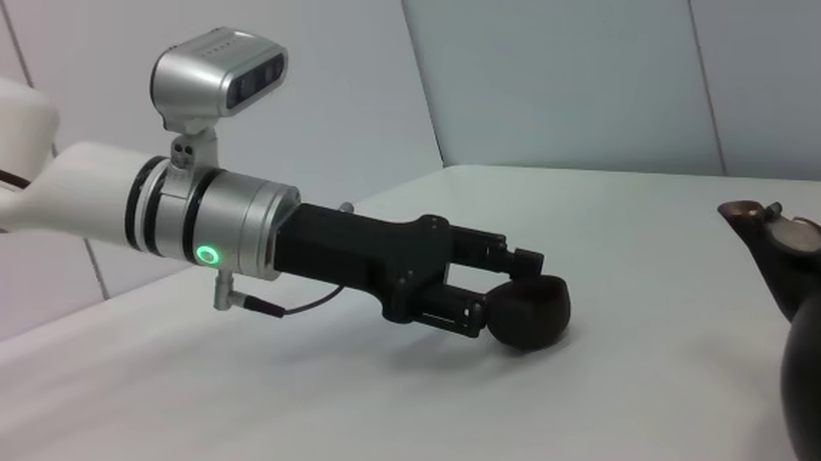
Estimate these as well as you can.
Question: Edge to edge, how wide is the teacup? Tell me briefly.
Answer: Looks like 1.9 inches.

